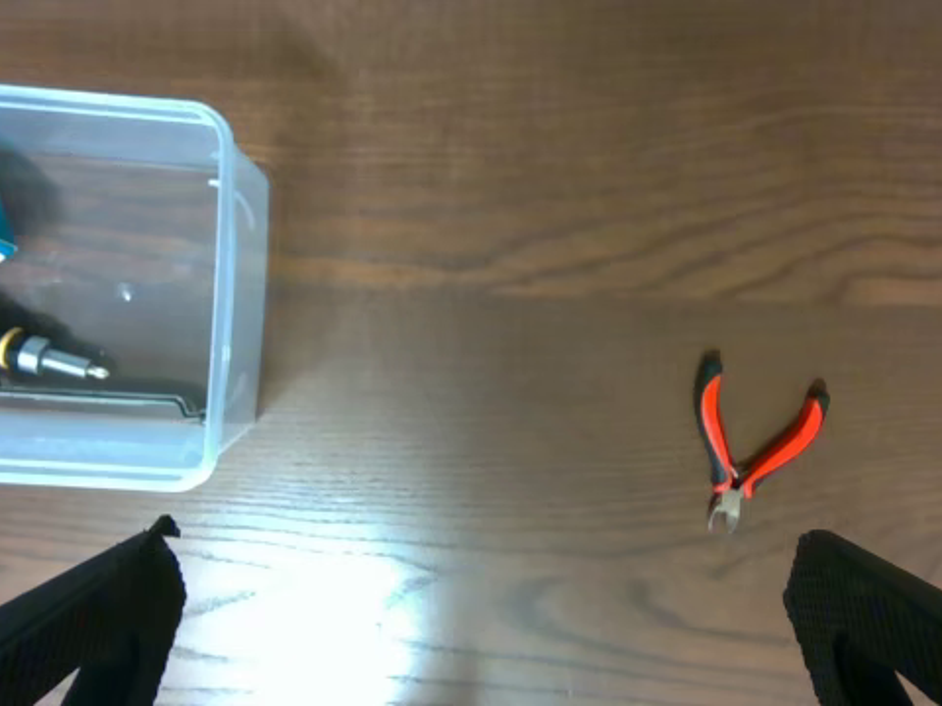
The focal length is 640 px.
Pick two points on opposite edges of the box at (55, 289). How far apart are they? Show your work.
Real size ≈ 18.4 cm
Edge pixels: (45, 482), (66, 93)
Apparent size = √((66 - 45)² + (482 - 93)²) = 390 px
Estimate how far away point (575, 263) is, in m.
0.401
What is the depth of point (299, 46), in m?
0.390
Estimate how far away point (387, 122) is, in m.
0.394
